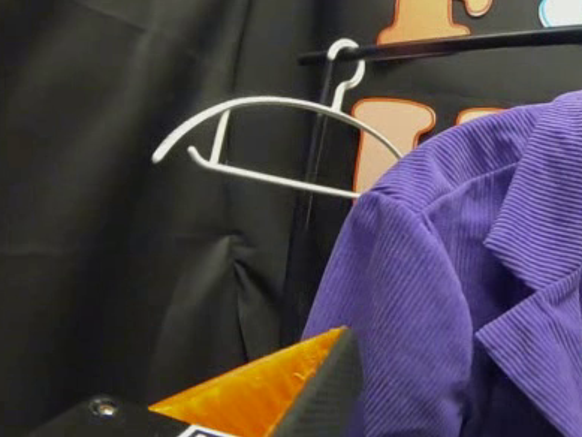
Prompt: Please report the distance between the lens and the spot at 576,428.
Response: It's about 213 millimetres away.

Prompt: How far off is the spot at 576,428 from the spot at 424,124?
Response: ~626 millimetres

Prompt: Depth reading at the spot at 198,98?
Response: I'd say 865 millimetres.

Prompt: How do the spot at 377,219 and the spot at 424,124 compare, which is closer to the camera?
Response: Going with the spot at 377,219.

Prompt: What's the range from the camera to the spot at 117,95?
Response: The camera is 695 millimetres from the spot at 117,95.

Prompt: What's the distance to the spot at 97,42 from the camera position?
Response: About 634 millimetres.

